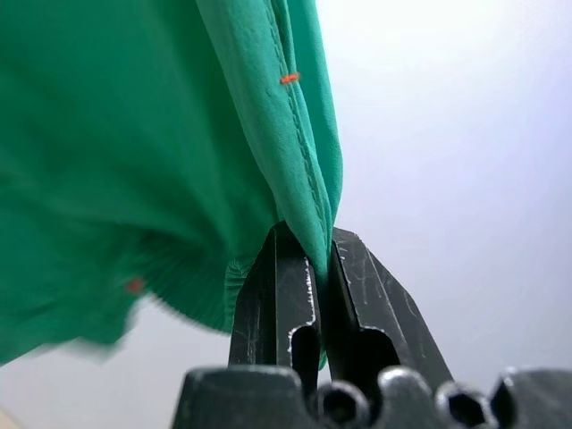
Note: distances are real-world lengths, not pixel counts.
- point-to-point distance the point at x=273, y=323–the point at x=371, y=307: 18 mm
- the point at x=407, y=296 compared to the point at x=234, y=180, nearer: the point at x=407, y=296
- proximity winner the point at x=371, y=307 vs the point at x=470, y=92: the point at x=371, y=307
